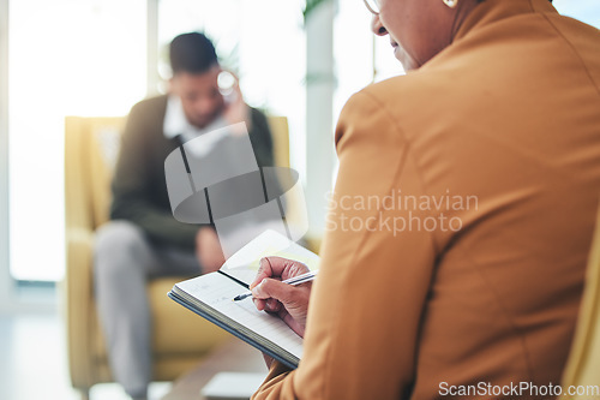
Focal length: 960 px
From where this photo was taken, how far away is the pen near 286,281, in cm? Digits only.
129
From where this photo was taken, how far away is pixel 243,244, in cm? Digits only.
149
From where this photo was taken, how far away is the yellow armchair near 78,275, in cm? Digits only.
281
From where this photo was taken, how far away is the open notebook, in cm? Digits only.
131
From where this photo was taken, how far away is pixel 235,207, in cm? Digits only.
155
From where this photo was taken, how far away is pixel 453,317, in cm? Digits only.
105
